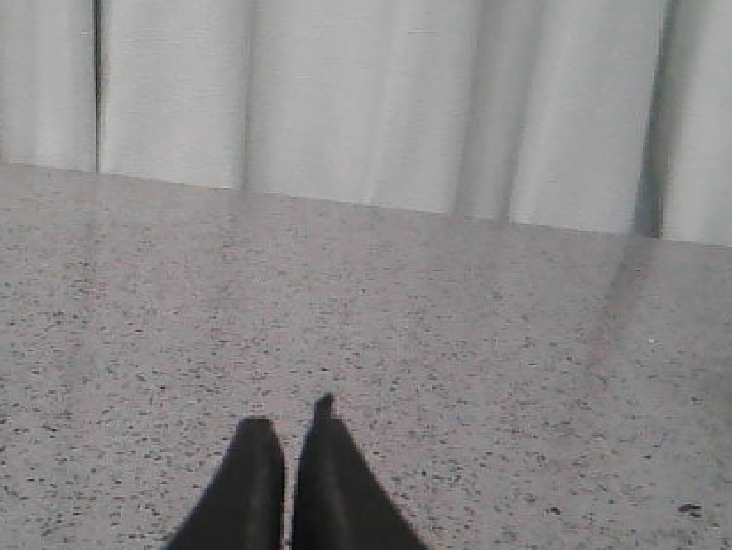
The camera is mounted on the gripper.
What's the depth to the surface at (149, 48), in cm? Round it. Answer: Estimated at 58 cm.
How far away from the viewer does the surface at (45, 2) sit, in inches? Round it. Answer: The camera is 22 in from the surface at (45, 2).
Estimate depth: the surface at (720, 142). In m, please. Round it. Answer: About 0.65 m.
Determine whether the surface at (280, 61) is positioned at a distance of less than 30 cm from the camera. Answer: No
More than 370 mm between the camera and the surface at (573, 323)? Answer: Yes
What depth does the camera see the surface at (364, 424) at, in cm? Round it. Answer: That's 35 cm.
